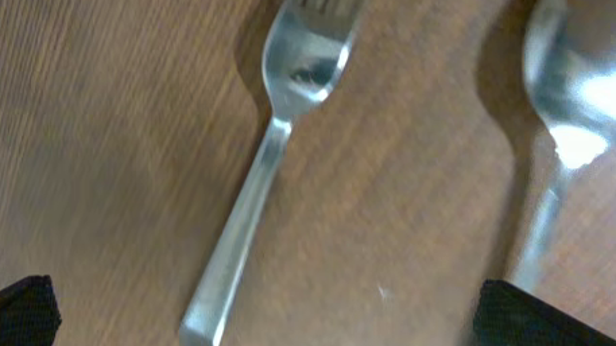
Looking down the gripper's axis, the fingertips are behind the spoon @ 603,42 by 0.066 metres.
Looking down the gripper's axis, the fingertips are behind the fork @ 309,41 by 0.086 metres.
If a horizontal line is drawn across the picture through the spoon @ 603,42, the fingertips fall below it.
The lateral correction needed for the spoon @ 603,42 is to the right.
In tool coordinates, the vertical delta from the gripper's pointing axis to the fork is 0.038 metres up.
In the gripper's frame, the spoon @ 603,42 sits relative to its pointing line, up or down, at 0.042 metres up.
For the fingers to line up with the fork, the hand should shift 0.017 metres right.
